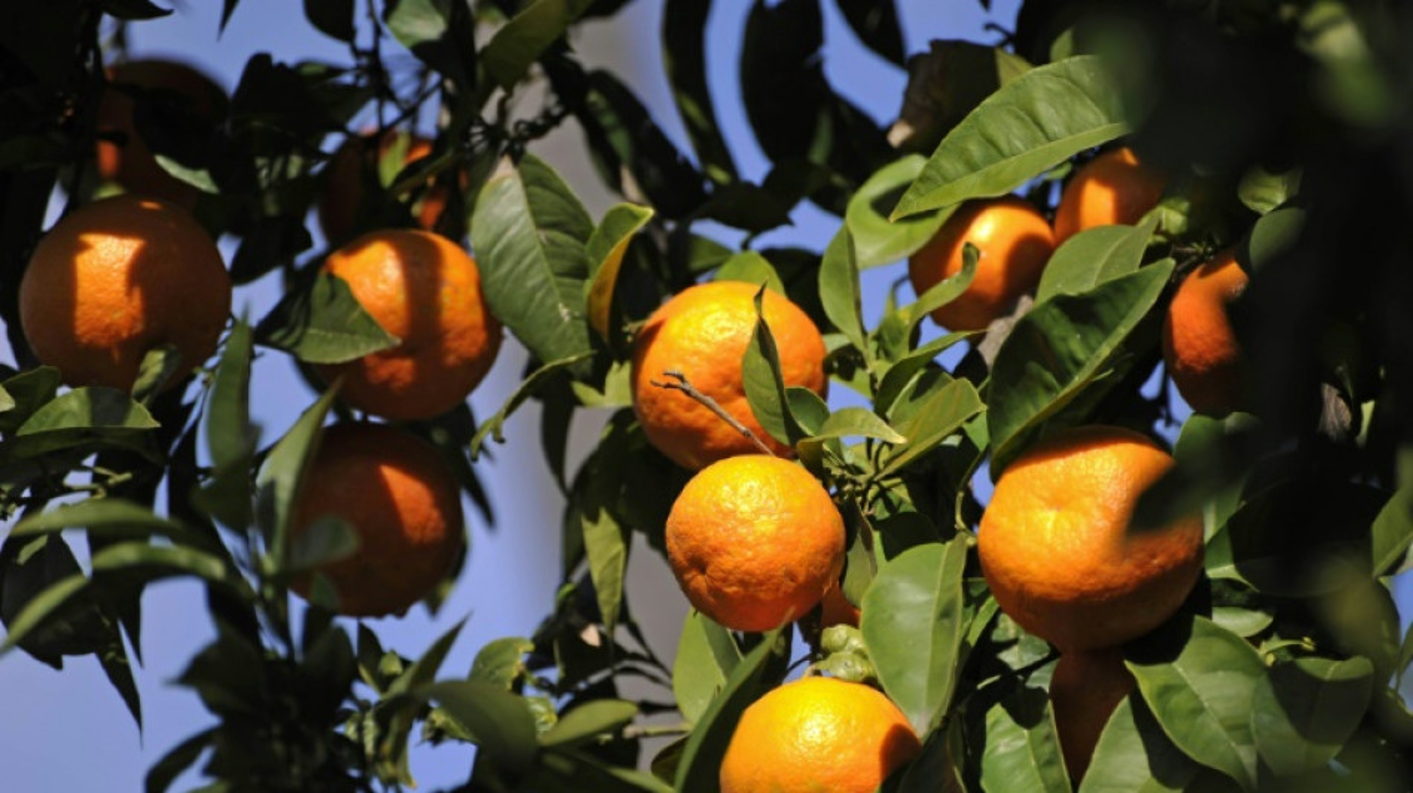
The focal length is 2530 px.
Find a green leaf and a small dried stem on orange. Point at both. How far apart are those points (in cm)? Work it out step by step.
Green leaf: pixel (1024, 133), depth: about 84.8 cm
Small dried stem on orange: pixel (710, 406), depth: about 86.0 cm
Offset across the image: about 14.0 cm
Depth offset = 86.0 - 84.8 = 1.2 cm
Total distance = sqrt(offset across the image^2 + depth offset^2) = sqrt(14.0^2 + 1.2^2) = 14.1 cm
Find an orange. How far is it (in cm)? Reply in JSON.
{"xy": [1085, 540], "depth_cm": 77.6}
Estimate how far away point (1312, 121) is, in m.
0.57
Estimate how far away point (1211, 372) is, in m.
0.84
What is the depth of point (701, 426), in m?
0.88
